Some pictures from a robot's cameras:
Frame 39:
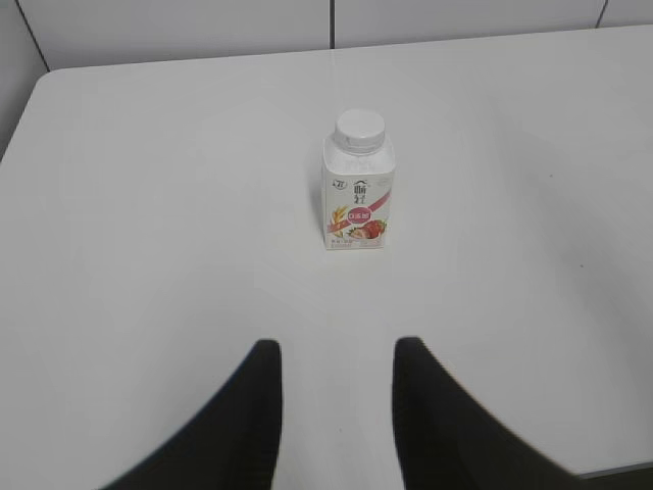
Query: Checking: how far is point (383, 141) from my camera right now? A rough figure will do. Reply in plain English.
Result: Close to 37cm.
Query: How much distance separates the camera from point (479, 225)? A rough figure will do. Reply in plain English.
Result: Close to 47cm.
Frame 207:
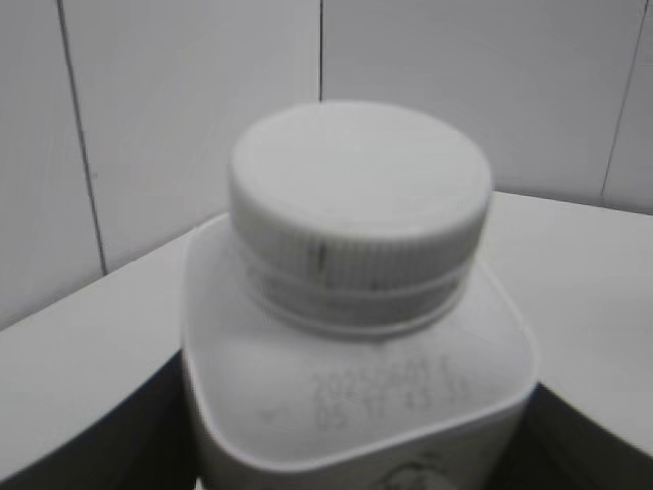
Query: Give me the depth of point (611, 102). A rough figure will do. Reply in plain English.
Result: Close to 57cm.
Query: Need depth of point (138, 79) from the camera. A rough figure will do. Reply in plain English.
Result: That's 46cm.
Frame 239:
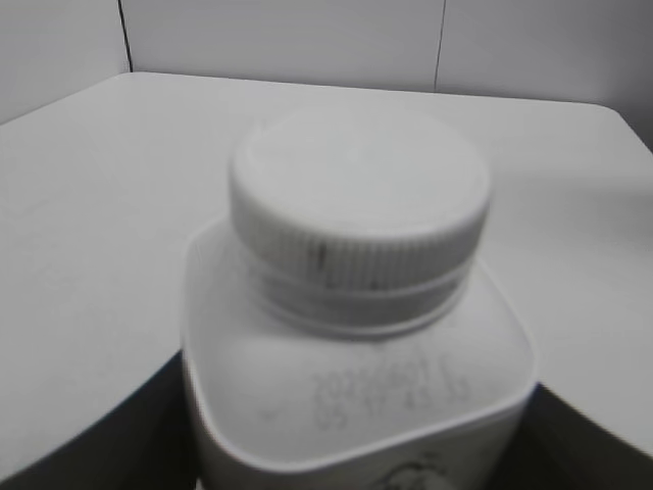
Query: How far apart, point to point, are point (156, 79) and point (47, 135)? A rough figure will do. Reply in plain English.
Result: About 19cm apart.
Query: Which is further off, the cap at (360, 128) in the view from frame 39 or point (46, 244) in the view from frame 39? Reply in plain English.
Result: Point (46, 244) in the view from frame 39 is further away.
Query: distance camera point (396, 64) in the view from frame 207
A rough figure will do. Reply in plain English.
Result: It's roughly 67cm from the lens.
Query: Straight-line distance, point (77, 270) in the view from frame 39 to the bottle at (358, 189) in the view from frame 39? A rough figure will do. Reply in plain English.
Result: Close to 27cm.
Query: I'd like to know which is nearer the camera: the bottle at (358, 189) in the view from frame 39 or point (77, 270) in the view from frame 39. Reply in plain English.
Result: The bottle at (358, 189) in the view from frame 39.
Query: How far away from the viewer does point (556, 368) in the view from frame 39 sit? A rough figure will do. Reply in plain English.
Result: About 37cm.
